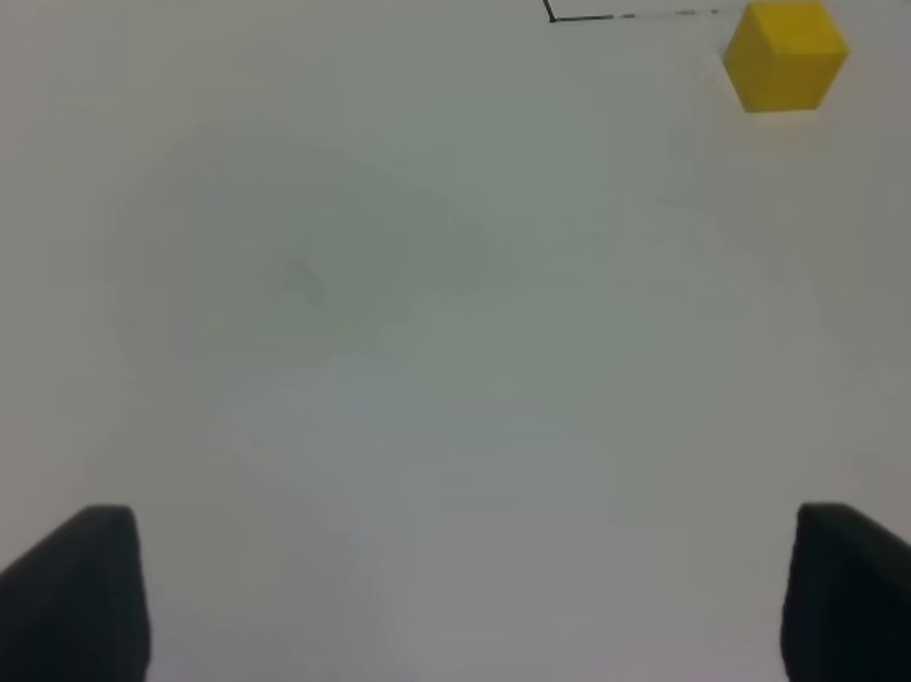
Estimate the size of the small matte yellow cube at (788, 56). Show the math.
Actual size ≈ 6.1 cm
Opposite edges: (725, 56), (846, 56)
Size in the image = 846 − 725 = 121 px
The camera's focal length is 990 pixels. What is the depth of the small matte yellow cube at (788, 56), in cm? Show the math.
Distance = focal length × actual size / size in the image = 990 × 6.1 / 121 = 49.9 cm
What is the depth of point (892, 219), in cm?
47.1
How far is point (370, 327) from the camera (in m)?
0.40
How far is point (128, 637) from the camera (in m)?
0.12
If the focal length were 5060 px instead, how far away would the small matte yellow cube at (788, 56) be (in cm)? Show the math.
Distance = focal length × actual size / size in the image = 5060 × 6.1 / 121 = 255.1 cm
